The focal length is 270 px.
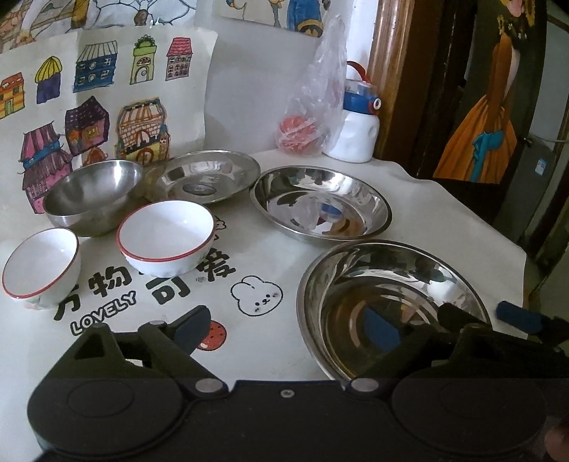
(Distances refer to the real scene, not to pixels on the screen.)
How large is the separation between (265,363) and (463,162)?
96.8 cm

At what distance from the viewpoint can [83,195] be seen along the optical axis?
0.239 meters

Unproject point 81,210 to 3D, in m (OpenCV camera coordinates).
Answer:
(-0.229, -0.038, 0.231)

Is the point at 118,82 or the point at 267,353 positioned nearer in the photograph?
the point at 267,353

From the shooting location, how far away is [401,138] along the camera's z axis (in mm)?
578

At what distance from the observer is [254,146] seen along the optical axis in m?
0.457

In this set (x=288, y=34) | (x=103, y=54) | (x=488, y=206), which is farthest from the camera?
(x=488, y=206)

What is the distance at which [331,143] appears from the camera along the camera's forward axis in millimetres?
458

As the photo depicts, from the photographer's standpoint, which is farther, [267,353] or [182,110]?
[182,110]

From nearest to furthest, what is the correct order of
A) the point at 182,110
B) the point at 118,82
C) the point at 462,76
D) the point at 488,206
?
1. the point at 118,82
2. the point at 182,110
3. the point at 462,76
4. the point at 488,206

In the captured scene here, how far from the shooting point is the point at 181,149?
1.163 feet

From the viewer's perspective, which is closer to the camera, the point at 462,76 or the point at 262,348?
the point at 262,348

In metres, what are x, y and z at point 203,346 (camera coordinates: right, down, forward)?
(-0.058, 0.071, 0.171)

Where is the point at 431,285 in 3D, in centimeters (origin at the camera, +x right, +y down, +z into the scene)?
(13.8, 3.9, 22.6)

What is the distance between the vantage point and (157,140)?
0.320 meters

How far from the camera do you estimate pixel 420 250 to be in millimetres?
234

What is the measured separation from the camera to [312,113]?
40.9cm

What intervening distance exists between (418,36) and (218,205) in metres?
0.551

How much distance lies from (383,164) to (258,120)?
10.20 inches

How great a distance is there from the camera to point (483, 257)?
0.299m

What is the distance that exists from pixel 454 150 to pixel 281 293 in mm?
839

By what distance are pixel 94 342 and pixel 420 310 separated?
0.241m

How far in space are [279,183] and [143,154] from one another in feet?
0.638
